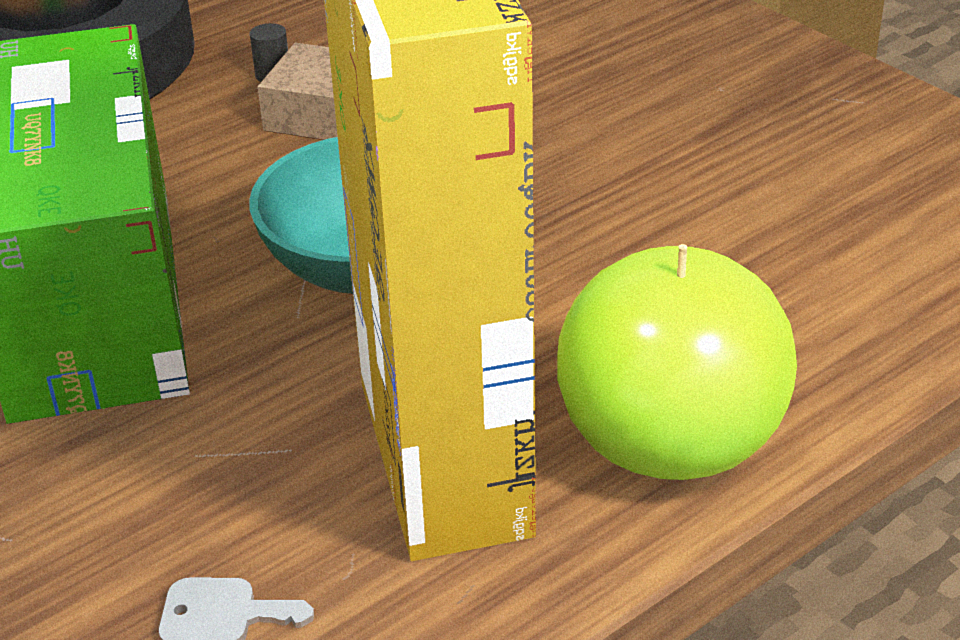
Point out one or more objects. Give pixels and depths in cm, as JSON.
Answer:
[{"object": "cap", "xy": [267, 47], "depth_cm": 67.6}, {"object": "box", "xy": [83, 231], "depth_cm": 47.8}]

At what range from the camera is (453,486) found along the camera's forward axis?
448 mm

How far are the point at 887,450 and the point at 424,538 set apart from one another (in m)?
0.154

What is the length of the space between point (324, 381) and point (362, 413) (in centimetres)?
2.2

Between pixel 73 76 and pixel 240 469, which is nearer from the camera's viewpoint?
pixel 240 469

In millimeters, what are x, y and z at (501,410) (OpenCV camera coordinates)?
(6, 25, 435)

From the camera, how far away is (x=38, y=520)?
48.2 centimetres

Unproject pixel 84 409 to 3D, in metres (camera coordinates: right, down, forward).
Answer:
(-0.131, 0.030, 0.519)

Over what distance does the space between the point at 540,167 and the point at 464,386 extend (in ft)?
0.719

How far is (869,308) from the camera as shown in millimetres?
552

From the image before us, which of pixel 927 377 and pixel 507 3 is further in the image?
pixel 927 377

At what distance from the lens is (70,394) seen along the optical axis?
20.24 inches

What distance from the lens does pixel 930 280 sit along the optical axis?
564 mm

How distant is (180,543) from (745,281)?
0.610 feet

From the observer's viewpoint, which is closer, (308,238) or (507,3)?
(507,3)

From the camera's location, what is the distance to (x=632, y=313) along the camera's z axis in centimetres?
45.3

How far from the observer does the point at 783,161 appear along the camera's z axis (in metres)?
0.627

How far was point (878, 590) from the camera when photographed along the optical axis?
4.507ft
